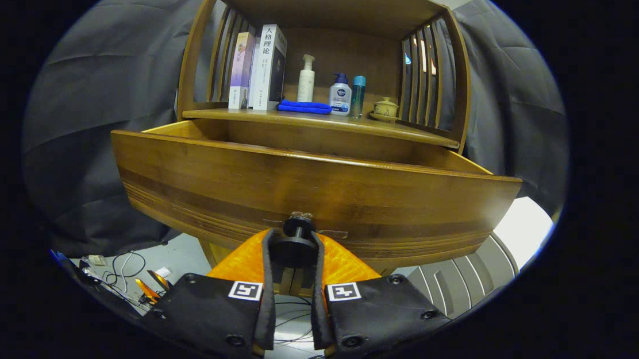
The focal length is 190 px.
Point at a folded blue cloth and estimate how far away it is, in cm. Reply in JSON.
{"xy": [304, 107], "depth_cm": 44.3}
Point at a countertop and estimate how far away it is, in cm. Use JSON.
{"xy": [413, 132], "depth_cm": 29.1}
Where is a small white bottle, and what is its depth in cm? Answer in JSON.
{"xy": [339, 96], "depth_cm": 46.9}
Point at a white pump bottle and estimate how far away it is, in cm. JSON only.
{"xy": [306, 80], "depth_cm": 47.6}
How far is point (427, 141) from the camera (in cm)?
26.2
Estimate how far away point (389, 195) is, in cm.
13.5
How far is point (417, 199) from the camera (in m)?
0.134
